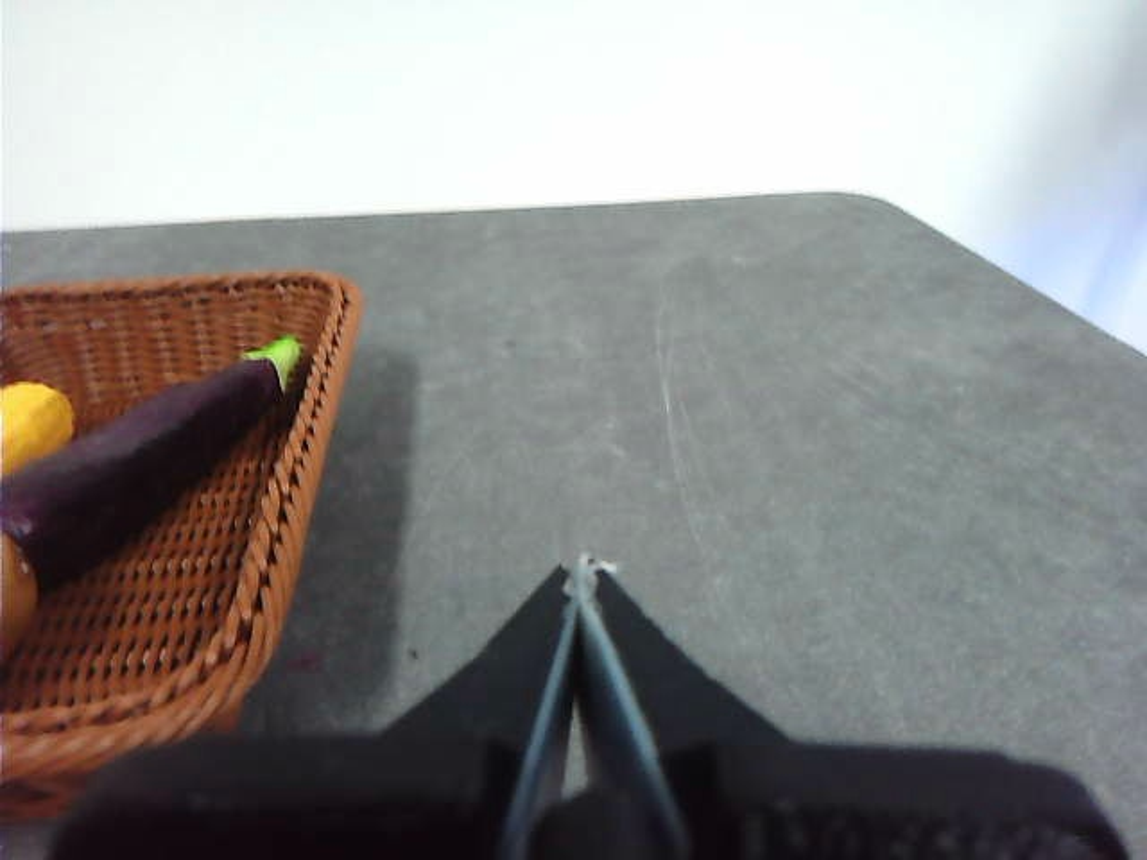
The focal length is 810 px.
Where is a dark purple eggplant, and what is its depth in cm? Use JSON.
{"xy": [81, 500], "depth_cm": 28.0}
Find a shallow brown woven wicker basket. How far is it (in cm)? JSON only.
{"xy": [146, 653], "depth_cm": 27.0}
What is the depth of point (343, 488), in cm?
36.2
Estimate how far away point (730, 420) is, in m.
0.418
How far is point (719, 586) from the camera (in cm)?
31.2
